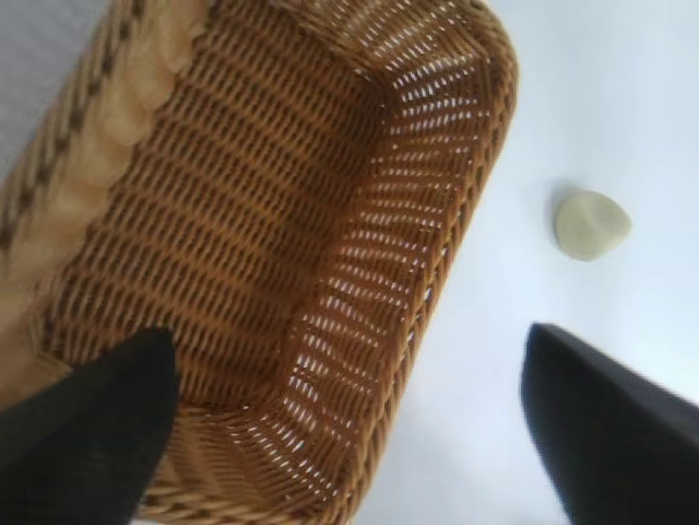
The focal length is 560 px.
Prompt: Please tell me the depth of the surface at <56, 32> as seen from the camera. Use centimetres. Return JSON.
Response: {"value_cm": 27.8}

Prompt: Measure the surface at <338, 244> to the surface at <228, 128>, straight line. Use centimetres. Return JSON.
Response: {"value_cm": 9.3}

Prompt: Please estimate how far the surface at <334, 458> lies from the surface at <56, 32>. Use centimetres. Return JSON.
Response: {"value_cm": 24.8}

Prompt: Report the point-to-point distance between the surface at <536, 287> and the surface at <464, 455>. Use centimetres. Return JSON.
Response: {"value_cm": 15.0}

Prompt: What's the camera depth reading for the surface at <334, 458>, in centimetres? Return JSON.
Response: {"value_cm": 27.6}

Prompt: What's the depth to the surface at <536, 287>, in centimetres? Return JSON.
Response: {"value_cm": 47.7}

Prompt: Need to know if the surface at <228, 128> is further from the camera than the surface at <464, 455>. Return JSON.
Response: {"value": false}

